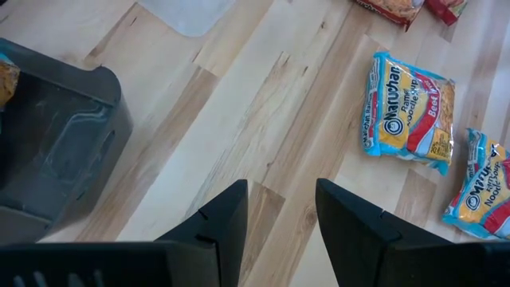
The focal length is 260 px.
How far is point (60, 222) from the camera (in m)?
0.188
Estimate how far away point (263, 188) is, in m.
0.287
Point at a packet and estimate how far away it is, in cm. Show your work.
Position in the image: (408, 112)
Endpoints: (366, 100), (452, 123)
Size in pixels = √((452 - 366)² + (123 - 100)²) = 89 px
Real size ≈ 10.4 cm
Distance from the camera = focal length × real size / size in pixels = 260 × 10.4 / 89 = 30.4 cm
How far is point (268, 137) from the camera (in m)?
0.302
